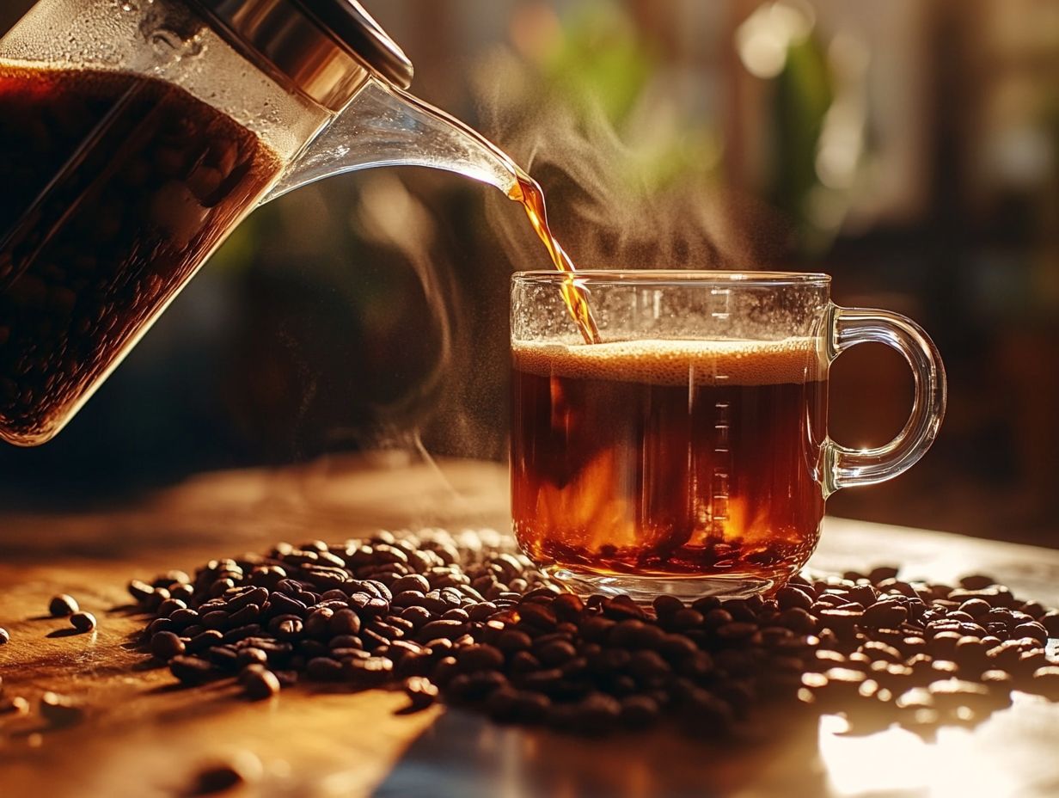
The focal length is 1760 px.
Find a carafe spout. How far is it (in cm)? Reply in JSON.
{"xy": [397, 142], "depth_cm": 45.8}
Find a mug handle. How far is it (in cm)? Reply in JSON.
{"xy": [922, 396], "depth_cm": 47.9}
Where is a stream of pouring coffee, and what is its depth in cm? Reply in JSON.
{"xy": [556, 252], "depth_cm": 49.3}
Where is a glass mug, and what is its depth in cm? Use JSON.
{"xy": [692, 426], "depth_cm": 44.3}
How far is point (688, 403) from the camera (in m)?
0.443
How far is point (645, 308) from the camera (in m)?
0.451
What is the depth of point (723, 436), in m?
0.444
